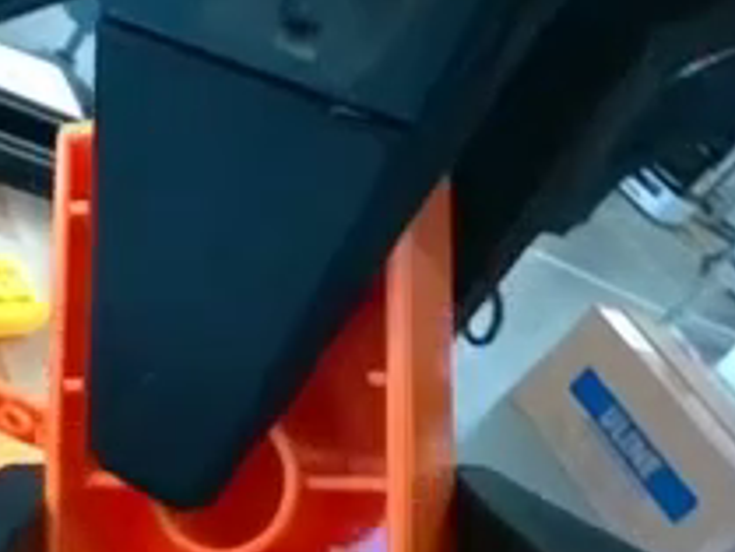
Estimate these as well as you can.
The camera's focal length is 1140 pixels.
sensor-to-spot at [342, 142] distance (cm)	8.7
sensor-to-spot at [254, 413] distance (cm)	9.3
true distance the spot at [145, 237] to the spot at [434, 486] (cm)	3.3
